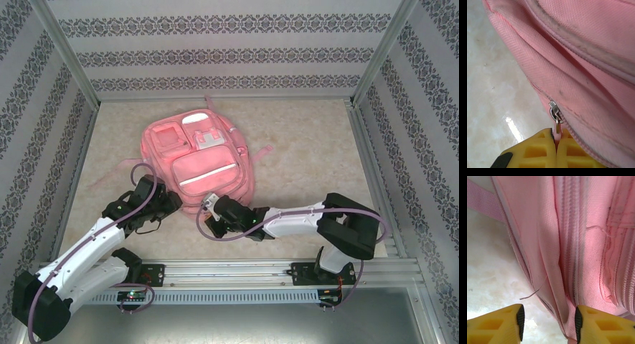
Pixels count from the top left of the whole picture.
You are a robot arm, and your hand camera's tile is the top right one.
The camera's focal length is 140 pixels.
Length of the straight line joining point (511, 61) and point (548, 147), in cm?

Estimated: 13.1 cm.

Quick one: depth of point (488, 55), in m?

The camera is 0.186 m from point (488, 55).

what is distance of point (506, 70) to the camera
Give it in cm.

I'd estimate 17.2 cm.

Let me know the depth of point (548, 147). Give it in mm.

I'd estimate 68 mm.

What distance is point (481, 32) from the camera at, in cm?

That's 20.3 cm.

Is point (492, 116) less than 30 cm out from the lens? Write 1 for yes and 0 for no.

1

